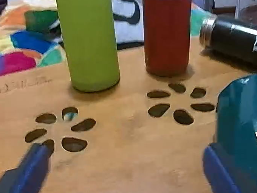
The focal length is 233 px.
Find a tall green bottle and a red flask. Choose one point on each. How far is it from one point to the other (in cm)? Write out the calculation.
Tall green bottle: at (87, 18), depth ~ 23.9 cm
Red flask: at (167, 26), depth ~ 26.4 cm
Offset across the image ~ 9.0 cm
Depth offset = 26.4 - 23.9 = 2.5 cm
Total distance = sqrt(offset across the image**2 + depth offset**2) = sqrt(9.0**2 + 2.5**2) = 9.3 cm
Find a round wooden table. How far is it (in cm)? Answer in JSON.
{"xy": [126, 181], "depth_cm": 17.9}
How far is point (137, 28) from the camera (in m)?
0.524
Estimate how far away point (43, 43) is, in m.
0.681
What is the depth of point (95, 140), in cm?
22.0
